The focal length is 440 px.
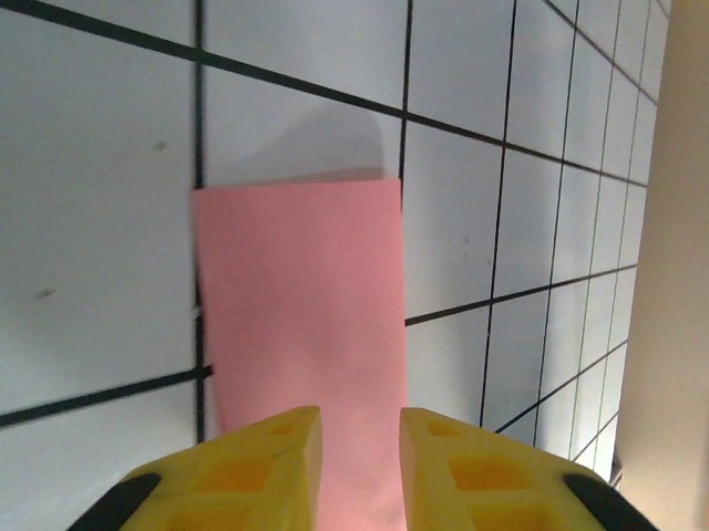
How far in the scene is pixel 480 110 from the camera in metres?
0.25

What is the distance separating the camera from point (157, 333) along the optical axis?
0.437 feet

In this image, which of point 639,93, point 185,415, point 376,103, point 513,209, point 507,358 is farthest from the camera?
point 639,93

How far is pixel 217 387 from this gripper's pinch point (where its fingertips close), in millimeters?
74

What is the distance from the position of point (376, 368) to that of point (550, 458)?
0.471 ft

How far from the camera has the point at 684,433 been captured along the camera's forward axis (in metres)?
0.59

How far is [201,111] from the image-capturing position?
13.4cm

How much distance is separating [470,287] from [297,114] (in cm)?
15.3

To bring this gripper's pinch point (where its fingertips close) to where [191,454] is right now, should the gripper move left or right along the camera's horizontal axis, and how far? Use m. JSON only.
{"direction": "left", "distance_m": 0.028}

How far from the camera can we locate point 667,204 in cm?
58.7

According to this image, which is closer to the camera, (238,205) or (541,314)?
(238,205)

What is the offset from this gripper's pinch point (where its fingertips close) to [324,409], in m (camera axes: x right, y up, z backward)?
(-0.014, -0.027, -0.094)

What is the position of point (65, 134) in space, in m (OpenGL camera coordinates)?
(-0.073, 0.034, -0.110)

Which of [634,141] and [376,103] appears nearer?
[376,103]

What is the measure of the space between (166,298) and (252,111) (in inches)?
2.65

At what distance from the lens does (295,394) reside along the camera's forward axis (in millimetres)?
176

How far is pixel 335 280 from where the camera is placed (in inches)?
7.21

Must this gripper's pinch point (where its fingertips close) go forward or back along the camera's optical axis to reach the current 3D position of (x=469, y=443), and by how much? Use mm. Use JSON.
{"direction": "back", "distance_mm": 20}

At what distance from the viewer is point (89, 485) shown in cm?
12.4

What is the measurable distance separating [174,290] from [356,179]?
87 mm

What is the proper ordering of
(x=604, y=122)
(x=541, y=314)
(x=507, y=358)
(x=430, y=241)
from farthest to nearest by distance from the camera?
(x=604, y=122)
(x=541, y=314)
(x=507, y=358)
(x=430, y=241)

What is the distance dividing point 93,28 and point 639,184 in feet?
1.91

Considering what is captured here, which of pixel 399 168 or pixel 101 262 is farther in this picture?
pixel 399 168

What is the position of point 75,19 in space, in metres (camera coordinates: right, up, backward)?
(-0.069, 0.062, -0.109)

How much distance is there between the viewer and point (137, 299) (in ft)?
0.42

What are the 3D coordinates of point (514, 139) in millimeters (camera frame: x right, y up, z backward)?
(104, 83, -281)

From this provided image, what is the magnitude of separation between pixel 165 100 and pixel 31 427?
0.10 metres
